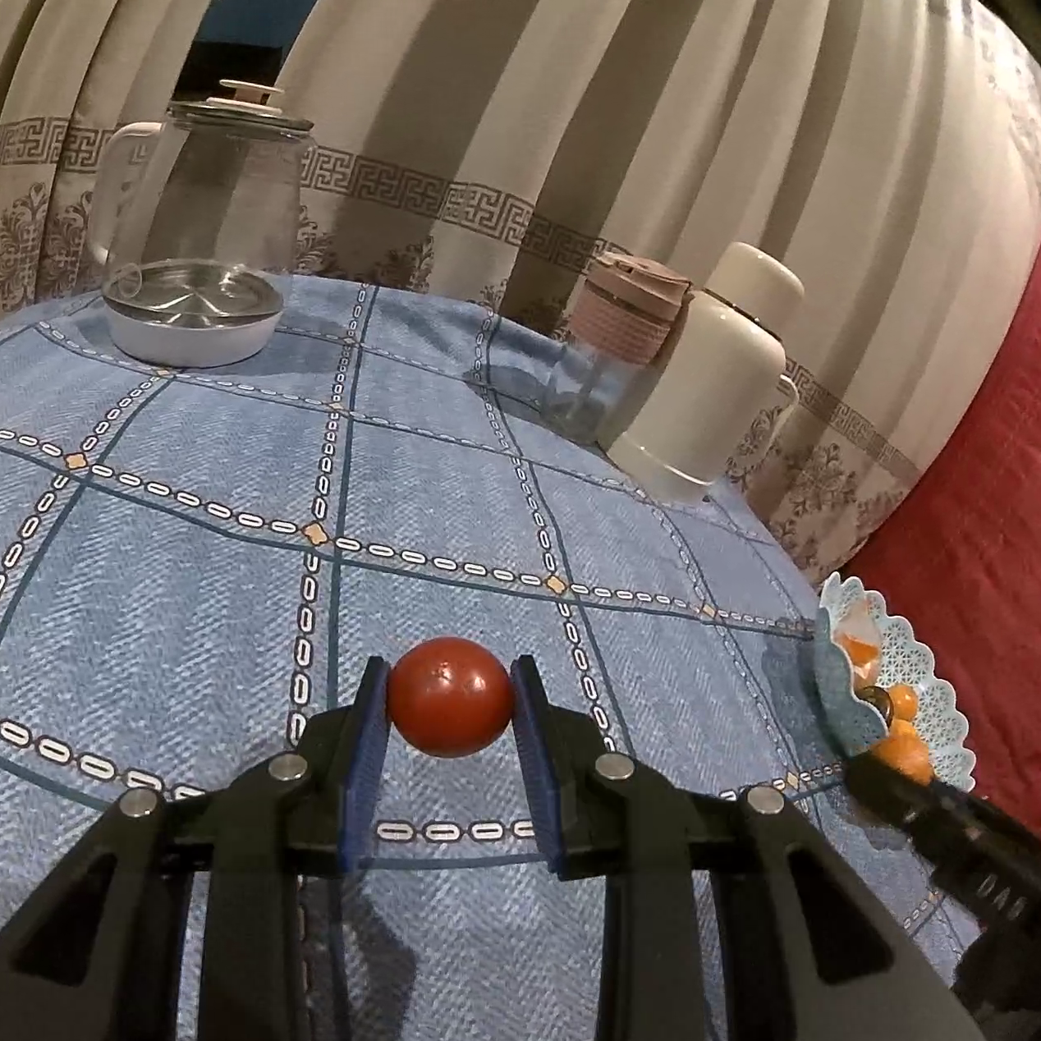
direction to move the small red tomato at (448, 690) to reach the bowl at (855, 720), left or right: right
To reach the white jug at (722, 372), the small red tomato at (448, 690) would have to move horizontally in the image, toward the right.
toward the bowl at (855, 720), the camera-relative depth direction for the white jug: closer
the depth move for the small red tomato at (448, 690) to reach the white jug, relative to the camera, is farther
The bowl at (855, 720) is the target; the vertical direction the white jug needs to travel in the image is down.
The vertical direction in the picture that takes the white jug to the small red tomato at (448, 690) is down.
